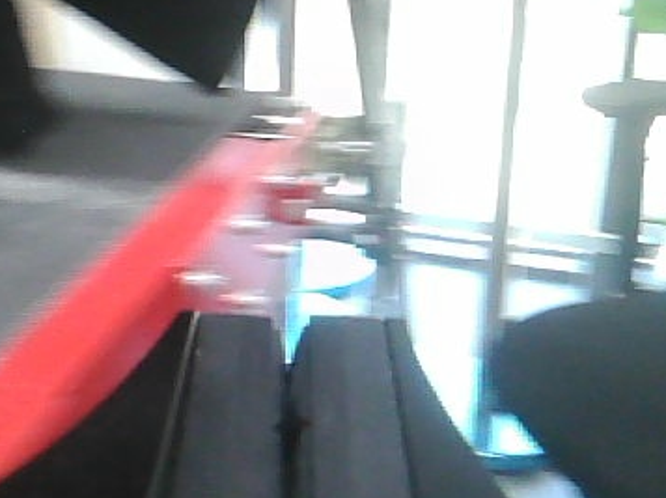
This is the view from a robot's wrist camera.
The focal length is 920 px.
Between the spot at pixel (329,439) and the spot at pixel (83,392), the one closer to the camera is the spot at pixel (329,439).
Between the spot at pixel (49,243) and the spot at pixel (377,400), the one closer to the camera is the spot at pixel (377,400).
Between the spot at pixel (97,224) and the spot at pixel (547,418), the one closer to the camera is the spot at pixel (97,224).
